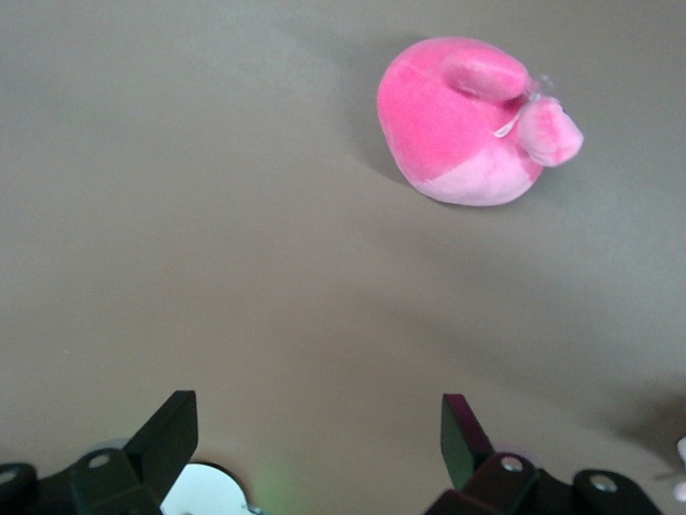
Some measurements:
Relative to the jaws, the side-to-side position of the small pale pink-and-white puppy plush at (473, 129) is 11.5 cm right.
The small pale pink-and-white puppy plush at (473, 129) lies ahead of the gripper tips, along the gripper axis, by 19.3 cm.
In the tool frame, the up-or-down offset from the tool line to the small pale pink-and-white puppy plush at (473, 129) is 15.6 cm up.
